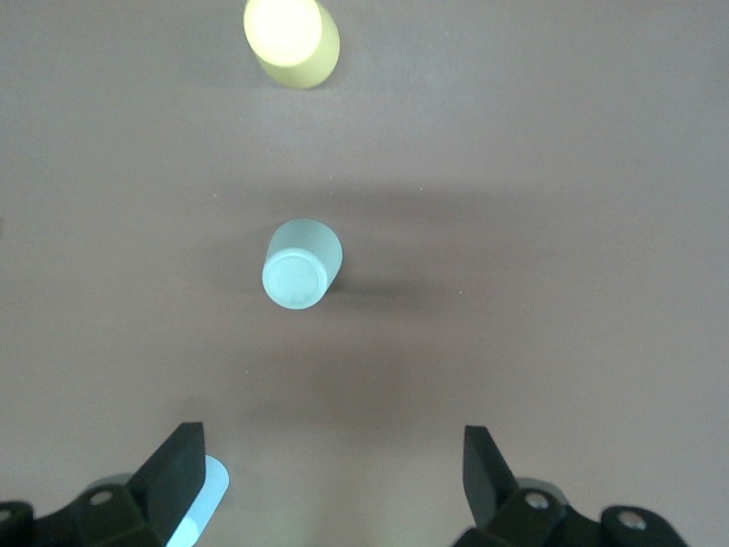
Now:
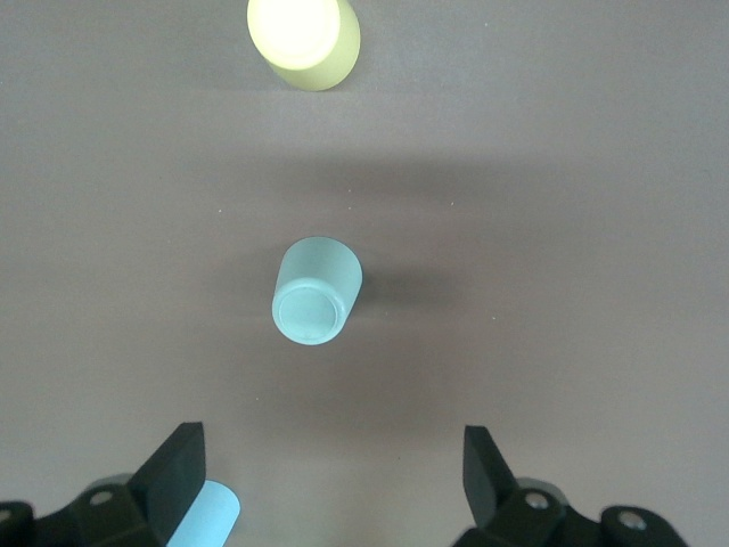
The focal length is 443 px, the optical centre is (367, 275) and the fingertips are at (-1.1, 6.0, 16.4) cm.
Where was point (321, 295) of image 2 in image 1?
[306, 263]
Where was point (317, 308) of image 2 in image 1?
[302, 274]
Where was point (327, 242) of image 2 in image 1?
[313, 222]
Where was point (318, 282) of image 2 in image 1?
[304, 251]
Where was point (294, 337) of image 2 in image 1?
[281, 302]
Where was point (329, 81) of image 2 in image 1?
[313, 80]
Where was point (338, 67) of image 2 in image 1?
[321, 68]
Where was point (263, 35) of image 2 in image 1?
[256, 32]
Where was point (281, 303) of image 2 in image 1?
[270, 271]
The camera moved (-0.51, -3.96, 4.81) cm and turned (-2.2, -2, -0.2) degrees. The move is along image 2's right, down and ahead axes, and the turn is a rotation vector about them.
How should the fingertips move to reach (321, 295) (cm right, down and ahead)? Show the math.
Same point in image 1: (306, 263)
Lens distortion: small
With the camera's turn undone = (306, 263) rotated by (2.2, 2, 0.2) degrees = (322, 246)
Shift in y = 246 − 295 = -49 px
Pixels from centre = 246 − 275 = -29 px
Depth = (focal length × move down − pixels from centre × move ahead) / shift = (443 × (-3.96) − (-29) × 4.81) / (-49) = (-1754.28 − (-139.49)) / (-49) = -1614.79 / (-49) = 33.0 cm
Right of the camera = (x − centre x) × depth / focal length = (321 − 367) × 33.0 / 443 = -3.4 cm
Down from the camera = (y − centre y) × depth / focal length = (295 − 275) × 33.0 / 443 = 1.5 cm
From the fingertips = (right, down, depth) − fingertips = (-3.4, 1.5, 33.0) − (-1.1, 6.0, 16.4) = (-2.3, -4.5, 16.6) cm
Would the fingertips close on that exact spot? no
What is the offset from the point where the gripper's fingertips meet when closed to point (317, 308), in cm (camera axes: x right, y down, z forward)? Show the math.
Same point in image 1: (302, 274)
Lens distortion: small
With the camera's turn undone = (302, 274) rotated by (2.2, 2, 0.2) degrees = (318, 257)
Shift in y = 257 − 308 = -51 px
Pixels from centre = 257 − 275 = -18 px
Depth = (focal length × move down − pixels from centre × move ahead) / shift = (443 × (-3.96) − (-18) × 4.81) / (-51) = (-1754.28 − (-86.58)) / (-51) = -1667.7 / (-51) = 32.7 cm
Right of the camera = (x − centre x) × depth / focal length = (317 − 367) × 32.7 / 443 = -3.7 cm
Down from the camera = (y − centre y) × depth / focal length = (308 − 275) × 32.7 / 443 = 2.4 cm
From the fingertips = (right, down, depth) − fingertips = (-3.7, 2.4, 32.7) − (-1.1, 6.0, 16.4) = (-2.6, -3.6, 16.3) cm
Would the fingertips close on that exact spot? no
